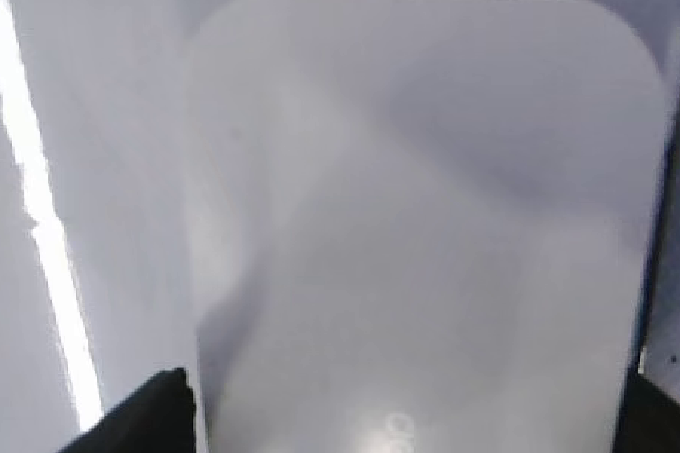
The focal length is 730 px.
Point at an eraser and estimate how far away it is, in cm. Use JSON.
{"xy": [420, 272], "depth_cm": 9.8}
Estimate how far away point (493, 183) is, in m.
0.094
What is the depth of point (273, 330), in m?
0.102
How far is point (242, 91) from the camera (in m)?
0.092
